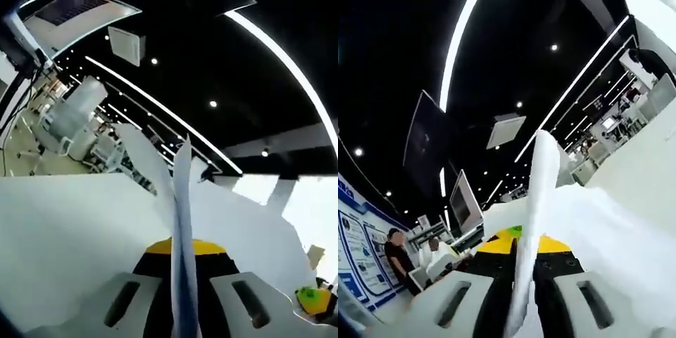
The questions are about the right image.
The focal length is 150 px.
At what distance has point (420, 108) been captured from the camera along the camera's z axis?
0.654 m

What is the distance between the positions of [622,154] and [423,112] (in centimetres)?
104.9

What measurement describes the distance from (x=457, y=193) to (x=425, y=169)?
27.7 centimetres

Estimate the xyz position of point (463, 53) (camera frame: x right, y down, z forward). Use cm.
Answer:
(-71.3, -173.6, 166.3)

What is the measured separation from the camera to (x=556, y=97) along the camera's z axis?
3.937 metres

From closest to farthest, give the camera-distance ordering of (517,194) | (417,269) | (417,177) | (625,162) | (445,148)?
(625,162)
(445,148)
(417,177)
(417,269)
(517,194)

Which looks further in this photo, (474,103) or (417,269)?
(474,103)

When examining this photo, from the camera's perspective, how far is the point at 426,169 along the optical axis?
2.613ft

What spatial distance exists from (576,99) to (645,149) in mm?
5500

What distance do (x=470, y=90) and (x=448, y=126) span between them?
7.288ft

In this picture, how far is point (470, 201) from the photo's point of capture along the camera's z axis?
61.9 cm

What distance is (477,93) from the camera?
2540 millimetres

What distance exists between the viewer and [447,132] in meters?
0.626

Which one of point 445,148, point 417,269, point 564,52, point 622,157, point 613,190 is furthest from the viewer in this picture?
point 564,52

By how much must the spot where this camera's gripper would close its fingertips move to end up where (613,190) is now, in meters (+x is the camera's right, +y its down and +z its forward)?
(0.238, -0.003, 0.171)

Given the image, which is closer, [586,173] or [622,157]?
[622,157]

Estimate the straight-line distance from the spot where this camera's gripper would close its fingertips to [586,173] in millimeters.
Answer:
3554

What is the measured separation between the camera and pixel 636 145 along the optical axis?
46.0 cm

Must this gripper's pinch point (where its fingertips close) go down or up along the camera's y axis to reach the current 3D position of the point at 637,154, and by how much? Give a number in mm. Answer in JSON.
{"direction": "up", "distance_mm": 111}

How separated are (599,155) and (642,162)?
10.736 feet

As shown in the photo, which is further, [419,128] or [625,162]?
[419,128]

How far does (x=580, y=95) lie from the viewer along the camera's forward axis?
4.547 m

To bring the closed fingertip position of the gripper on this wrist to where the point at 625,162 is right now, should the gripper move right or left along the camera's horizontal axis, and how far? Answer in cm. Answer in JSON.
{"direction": "right", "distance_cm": 39.5}

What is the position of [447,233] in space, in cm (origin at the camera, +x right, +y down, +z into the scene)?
(-188.2, 195.7, 401.4)

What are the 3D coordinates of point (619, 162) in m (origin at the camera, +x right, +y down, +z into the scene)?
(0.467, -0.030, 0.491)

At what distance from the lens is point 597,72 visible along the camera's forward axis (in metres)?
3.664

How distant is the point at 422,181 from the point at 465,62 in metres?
2.008
